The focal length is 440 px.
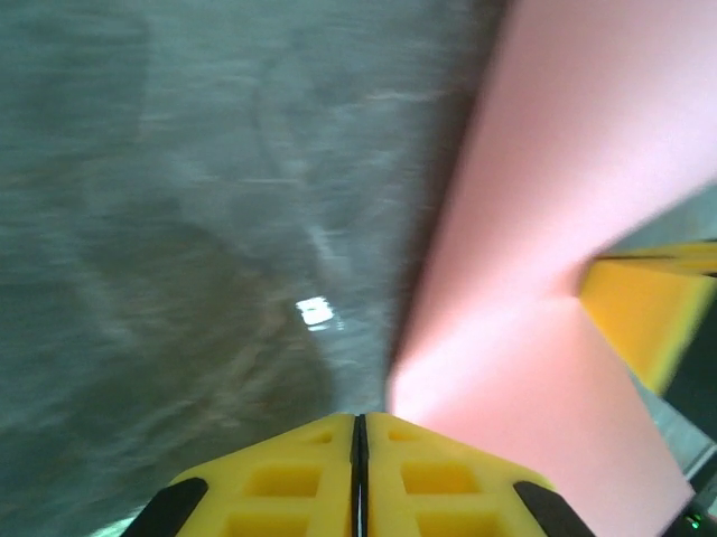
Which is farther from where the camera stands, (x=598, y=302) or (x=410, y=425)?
(x=598, y=302)

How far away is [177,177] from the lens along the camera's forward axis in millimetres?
63

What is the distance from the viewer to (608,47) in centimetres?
11.1

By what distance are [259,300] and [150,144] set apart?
0.101ft

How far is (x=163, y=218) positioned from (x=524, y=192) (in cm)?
8.6

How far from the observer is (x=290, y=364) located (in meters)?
0.087

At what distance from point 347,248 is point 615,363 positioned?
6.17 inches

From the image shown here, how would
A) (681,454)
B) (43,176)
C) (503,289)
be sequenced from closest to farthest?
(43,176)
(503,289)
(681,454)

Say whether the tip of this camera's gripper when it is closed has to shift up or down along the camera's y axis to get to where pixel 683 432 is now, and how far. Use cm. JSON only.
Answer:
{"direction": "down", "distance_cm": 8.3}

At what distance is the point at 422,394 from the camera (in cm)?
11.5

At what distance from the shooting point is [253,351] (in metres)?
0.081

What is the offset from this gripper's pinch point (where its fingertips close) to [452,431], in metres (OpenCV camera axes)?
(0.028, 0.013, 0.035)

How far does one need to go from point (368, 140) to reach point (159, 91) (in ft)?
0.117

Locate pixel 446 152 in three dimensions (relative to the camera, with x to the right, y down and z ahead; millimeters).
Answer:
(19, -24, 92)

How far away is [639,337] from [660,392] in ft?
0.050

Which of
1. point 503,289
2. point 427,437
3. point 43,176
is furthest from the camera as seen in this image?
point 503,289

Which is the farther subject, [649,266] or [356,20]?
[649,266]

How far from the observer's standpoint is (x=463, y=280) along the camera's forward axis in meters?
0.109

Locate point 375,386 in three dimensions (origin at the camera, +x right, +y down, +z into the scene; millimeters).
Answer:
(5, 27, 103)

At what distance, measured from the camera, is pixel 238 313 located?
0.076m

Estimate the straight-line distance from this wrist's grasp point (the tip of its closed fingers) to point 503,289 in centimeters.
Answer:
5.6

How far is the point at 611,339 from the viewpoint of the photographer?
0.130 meters

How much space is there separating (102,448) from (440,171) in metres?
0.080

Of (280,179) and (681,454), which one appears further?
(681,454)

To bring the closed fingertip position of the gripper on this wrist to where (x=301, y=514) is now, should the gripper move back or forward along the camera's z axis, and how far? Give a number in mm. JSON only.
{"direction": "back", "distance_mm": 36}

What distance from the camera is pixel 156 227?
0.064 metres

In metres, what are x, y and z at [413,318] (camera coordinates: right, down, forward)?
(0.014, 0.011, 0.103)
